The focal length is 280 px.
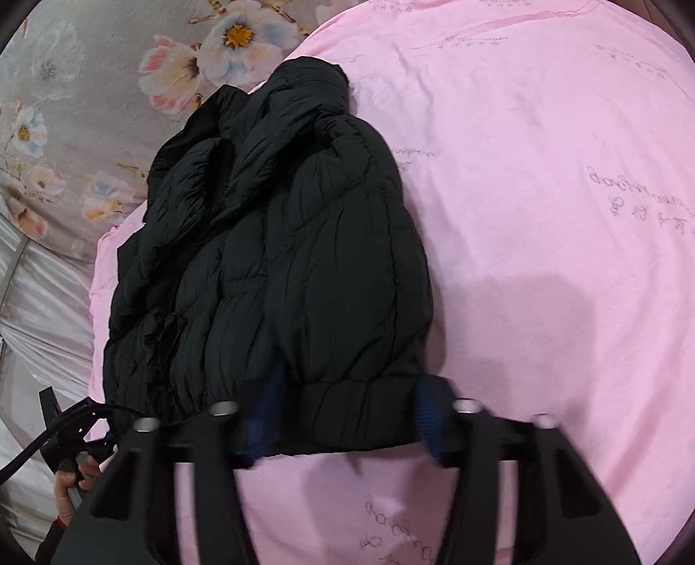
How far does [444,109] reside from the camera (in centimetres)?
19.2

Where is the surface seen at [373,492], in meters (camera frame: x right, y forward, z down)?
(0.013, 0.110, 0.106)

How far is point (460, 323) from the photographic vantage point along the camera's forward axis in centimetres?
12.8

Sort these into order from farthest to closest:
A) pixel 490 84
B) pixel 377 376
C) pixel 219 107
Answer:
pixel 219 107
pixel 490 84
pixel 377 376

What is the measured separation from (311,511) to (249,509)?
0.199 feet

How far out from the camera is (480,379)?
0.111 metres

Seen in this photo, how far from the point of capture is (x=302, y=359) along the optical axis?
10.8cm

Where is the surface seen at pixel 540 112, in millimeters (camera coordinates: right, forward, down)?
(147, 141, -129)

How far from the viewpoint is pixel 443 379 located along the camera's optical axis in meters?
0.093

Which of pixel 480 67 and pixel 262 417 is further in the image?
pixel 480 67

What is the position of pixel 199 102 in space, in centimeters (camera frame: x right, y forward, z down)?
(-34.7, 47.8, -42.2)

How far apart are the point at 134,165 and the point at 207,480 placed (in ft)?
2.729

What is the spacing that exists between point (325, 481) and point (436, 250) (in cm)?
14.4

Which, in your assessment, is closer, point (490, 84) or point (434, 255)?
point (434, 255)

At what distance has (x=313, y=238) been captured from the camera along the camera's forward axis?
12.5 centimetres

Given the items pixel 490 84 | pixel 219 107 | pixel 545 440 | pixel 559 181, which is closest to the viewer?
pixel 545 440

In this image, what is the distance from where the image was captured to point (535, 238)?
120 millimetres

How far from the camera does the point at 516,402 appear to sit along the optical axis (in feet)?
0.324

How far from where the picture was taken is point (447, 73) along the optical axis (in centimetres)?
20.9

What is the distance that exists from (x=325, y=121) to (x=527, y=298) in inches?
6.44

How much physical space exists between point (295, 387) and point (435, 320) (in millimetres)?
75

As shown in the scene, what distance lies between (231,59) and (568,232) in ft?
2.140

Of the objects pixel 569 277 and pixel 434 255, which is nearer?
pixel 569 277
